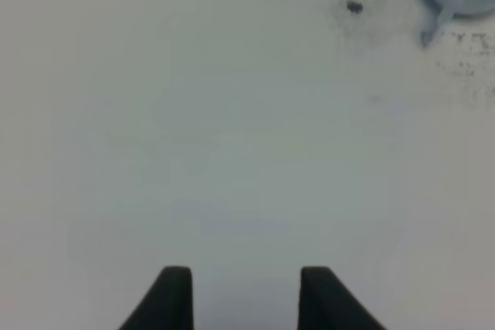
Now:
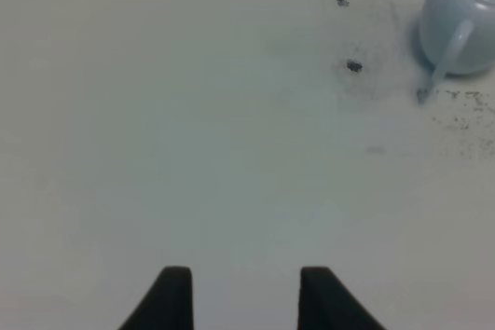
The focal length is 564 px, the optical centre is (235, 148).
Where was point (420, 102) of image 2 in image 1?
[425, 45]
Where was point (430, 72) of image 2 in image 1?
[436, 13]
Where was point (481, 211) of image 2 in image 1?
[484, 162]
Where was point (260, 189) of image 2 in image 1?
[253, 142]
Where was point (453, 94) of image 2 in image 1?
[459, 37]
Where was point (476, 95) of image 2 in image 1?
[483, 37]
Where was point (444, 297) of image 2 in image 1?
[442, 252]
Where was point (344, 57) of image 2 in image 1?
out of view
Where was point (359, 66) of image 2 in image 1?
[359, 6]
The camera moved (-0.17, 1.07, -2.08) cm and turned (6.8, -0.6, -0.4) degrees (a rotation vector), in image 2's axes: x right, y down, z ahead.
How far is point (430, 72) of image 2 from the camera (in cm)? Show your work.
Same point in image 1: (436, 13)
Lens distortion: small
Without the rotation = (436, 13) rotated by (-6.8, 0.6, 0.4) degrees = (439, 83)
Shift in y = 83 - 72 = 11 px
Pixels from centre = 83 - 148 = -65 px
Depth = (focal length * move down - pixels from centre * move ahead) / shift = (564 * 1.07 - (-65) * (-2.08)) / 11 = (603.48 - 135.2) / 11 = 468.28 / 11 = 42.6 cm
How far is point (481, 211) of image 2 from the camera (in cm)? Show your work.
Same point in image 1: (484, 162)
Lens distortion: small
Without the rotation = (484, 162) rotated by (-6.8, 0.6, 0.4) degrees = (493, 232)
Shift in y = 232 - 211 = 21 px
Pixels from centre = 232 - 148 = 84 px
Depth = (focal length * move down - pixels from centre * move ahead) / shift = (564 * 1.07 - 84 * (-2.08)) / 21 = (603.48 - (-174.72)) / 21 = 778.2 / 21 = 37.1 cm
